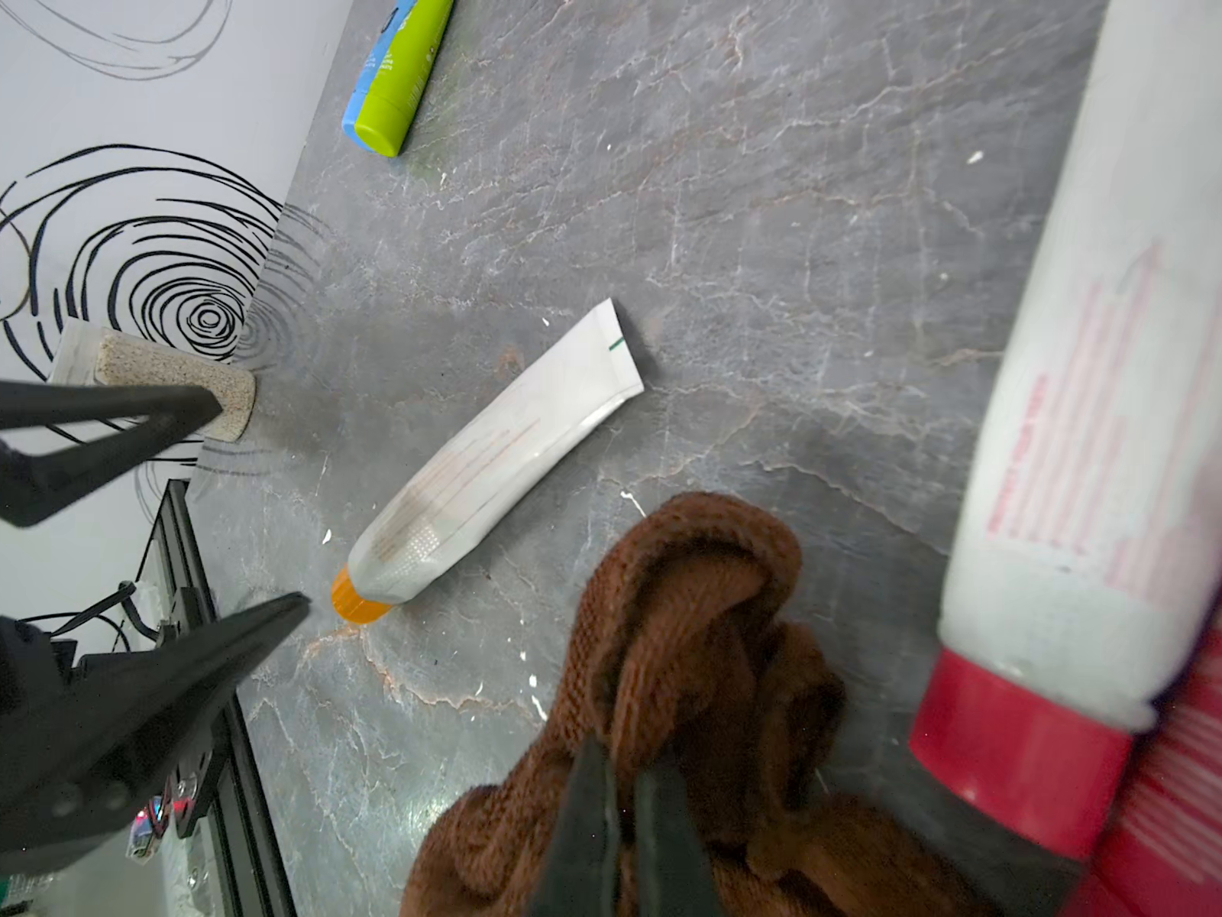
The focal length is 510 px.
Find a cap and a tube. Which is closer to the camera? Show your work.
Cap: at (1012, 750), depth ~ 7.7 cm
Tube: at (573, 387), depth ~ 18.7 cm
Depths: 7.7 < 18.7
Closer: cap
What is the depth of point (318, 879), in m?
0.24
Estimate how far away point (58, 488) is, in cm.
17.9
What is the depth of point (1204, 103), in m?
0.09
